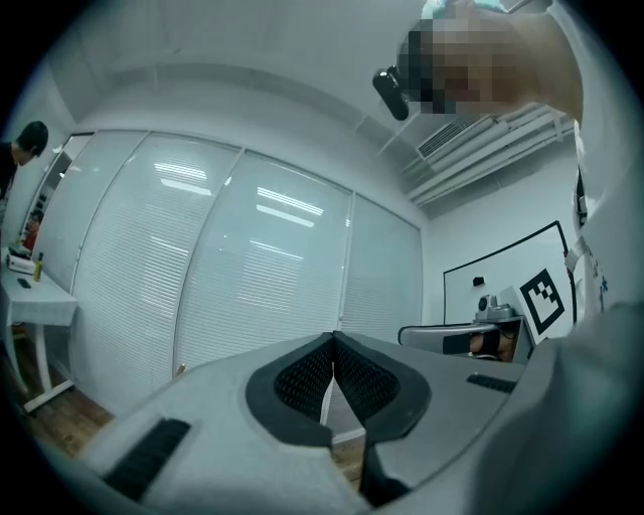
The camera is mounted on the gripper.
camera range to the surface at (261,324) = 84.1 centimeters.
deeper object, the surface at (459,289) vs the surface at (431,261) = The surface at (431,261).
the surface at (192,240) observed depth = 75.2 centimeters.
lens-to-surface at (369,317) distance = 114.4 centimeters.
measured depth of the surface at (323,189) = 123.2 centimeters.
